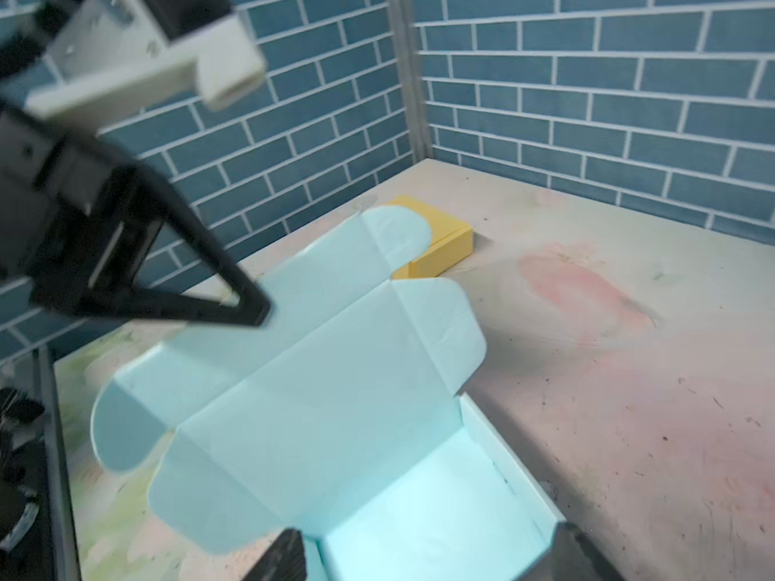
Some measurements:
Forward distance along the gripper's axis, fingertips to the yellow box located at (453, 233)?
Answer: 445mm
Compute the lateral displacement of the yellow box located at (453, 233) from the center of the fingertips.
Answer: right: 47mm
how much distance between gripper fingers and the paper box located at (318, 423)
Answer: 160mm
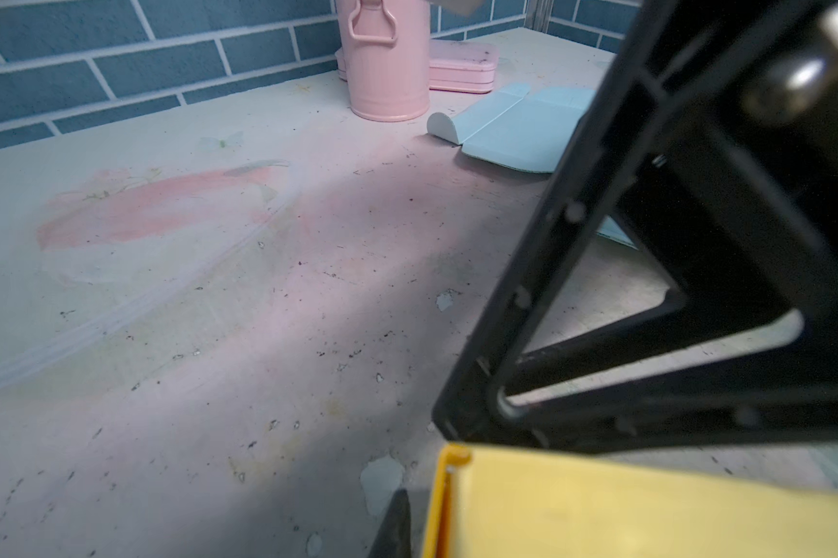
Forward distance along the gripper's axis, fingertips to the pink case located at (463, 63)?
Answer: 412mm
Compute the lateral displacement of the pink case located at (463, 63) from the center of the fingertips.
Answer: right: 46mm
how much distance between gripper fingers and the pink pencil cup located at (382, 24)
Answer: 361mm
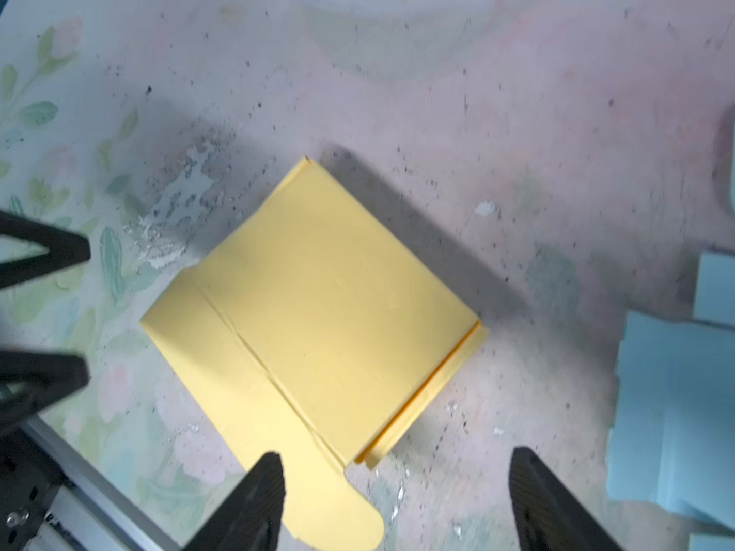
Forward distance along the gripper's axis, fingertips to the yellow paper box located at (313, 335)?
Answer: 97mm
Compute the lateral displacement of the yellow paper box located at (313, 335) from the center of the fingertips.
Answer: left: 42mm
